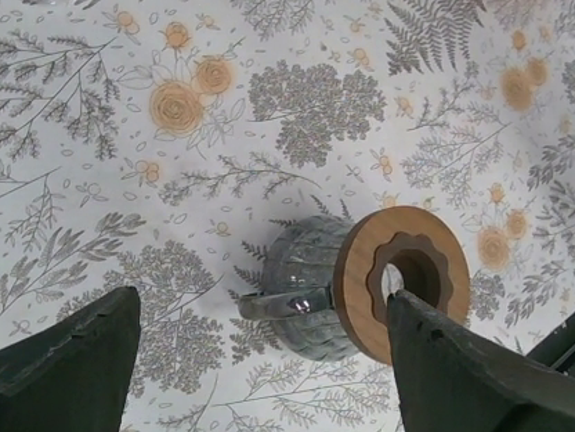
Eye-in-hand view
How far must the arm move sideways so the gripper is aligned with the round wooden collar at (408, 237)?

That's 8.8 centimetres right.

find the forward offset of the round wooden collar from the fingertips along the gripper's axis

13.3 centimetres in the pointing direction.

